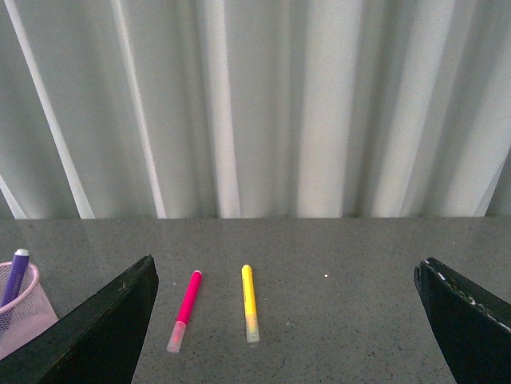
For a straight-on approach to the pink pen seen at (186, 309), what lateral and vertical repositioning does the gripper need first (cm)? left 10.5 cm, down 28.3 cm
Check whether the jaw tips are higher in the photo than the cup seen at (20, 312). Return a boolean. true
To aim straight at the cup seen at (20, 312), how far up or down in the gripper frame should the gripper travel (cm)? down 21.1 cm
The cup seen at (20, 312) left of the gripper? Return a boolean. true
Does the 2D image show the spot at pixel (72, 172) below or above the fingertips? above
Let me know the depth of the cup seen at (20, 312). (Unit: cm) 34.2 cm
